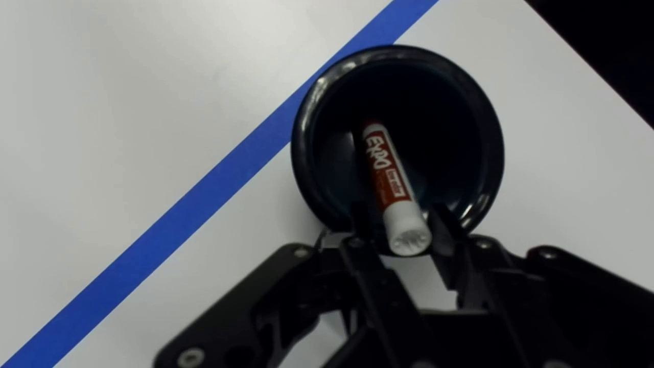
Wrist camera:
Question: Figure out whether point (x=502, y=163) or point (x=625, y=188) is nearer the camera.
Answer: point (x=502, y=163)

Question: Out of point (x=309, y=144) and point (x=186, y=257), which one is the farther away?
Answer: point (x=186, y=257)

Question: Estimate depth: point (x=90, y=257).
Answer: about 260 mm

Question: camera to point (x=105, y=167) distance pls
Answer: about 265 mm

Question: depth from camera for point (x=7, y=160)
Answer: about 261 mm

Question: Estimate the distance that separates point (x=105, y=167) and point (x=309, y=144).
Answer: about 171 mm

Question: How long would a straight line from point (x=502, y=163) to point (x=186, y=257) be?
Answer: about 211 mm

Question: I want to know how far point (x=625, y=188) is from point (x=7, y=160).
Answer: about 447 mm

